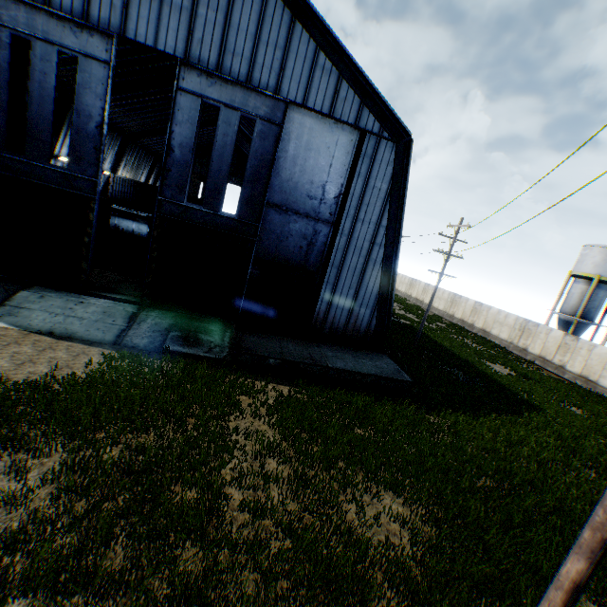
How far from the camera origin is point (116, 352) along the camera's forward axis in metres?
11.1

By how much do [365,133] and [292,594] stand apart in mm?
16017

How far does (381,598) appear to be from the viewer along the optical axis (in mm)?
5555

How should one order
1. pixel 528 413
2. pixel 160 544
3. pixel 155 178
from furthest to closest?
pixel 155 178 → pixel 528 413 → pixel 160 544

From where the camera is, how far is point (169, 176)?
13281mm

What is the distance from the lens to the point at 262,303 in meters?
15.7

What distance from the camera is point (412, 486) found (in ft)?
27.5

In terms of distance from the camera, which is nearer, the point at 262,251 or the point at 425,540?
the point at 425,540

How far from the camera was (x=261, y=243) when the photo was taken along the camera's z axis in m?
14.9

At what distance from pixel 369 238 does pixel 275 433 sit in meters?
10.7

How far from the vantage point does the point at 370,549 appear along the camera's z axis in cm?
639

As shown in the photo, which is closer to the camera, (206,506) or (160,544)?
(160,544)

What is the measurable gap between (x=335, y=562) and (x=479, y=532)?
399 cm

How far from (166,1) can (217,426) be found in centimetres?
1585

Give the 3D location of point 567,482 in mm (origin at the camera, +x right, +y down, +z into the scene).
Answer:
(8860, 5996, 10180)

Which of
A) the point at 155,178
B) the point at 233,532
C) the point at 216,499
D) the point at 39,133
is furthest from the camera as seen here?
the point at 155,178

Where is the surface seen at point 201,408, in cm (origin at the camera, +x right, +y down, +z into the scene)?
(-304, 312, 905)

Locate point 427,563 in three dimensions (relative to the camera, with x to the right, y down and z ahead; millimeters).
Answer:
(2538, 5338, 6223)

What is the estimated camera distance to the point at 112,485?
6102mm

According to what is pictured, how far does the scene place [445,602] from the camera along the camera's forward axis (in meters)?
5.39

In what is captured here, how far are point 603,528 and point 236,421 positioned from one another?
8020 millimetres

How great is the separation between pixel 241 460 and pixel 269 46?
1567cm
